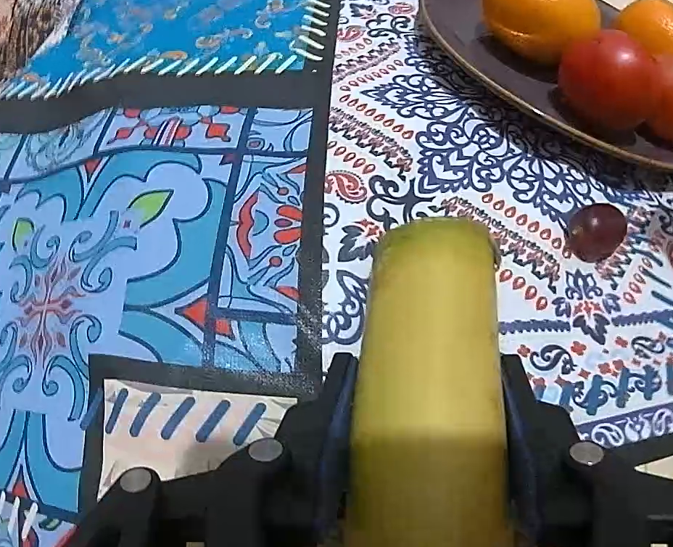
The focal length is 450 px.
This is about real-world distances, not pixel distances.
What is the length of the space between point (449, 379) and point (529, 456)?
0.080 ft

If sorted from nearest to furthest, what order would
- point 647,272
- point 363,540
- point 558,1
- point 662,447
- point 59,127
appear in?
point 363,540 → point 662,447 → point 647,272 → point 558,1 → point 59,127

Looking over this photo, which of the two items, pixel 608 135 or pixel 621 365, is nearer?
pixel 621 365

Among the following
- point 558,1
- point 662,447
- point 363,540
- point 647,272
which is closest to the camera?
point 363,540

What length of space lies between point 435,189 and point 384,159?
2.3cm

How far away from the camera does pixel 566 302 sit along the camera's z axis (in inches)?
5.22

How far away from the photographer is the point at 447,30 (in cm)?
19.3

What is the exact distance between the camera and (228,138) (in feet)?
0.56

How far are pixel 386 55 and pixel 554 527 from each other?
8.21 inches

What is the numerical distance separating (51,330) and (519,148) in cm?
19.6

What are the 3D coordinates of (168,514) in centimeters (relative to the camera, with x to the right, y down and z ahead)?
(-3.3, 4.3, 6.9)

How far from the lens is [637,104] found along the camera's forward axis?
149mm

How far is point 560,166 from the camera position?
0.17 m

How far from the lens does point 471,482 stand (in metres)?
0.08

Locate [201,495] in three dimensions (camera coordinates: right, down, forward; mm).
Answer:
(-27, 41, 74)

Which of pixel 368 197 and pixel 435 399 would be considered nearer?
pixel 435 399

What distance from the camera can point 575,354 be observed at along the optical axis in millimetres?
124

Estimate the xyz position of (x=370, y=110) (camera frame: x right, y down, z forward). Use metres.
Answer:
(0.013, -0.069, 0.180)

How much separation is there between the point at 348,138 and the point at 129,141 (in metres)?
0.10

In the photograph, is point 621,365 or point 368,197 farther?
point 368,197

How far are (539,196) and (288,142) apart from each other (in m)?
0.10

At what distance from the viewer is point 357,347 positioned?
12.5 cm

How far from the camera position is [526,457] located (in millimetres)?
75
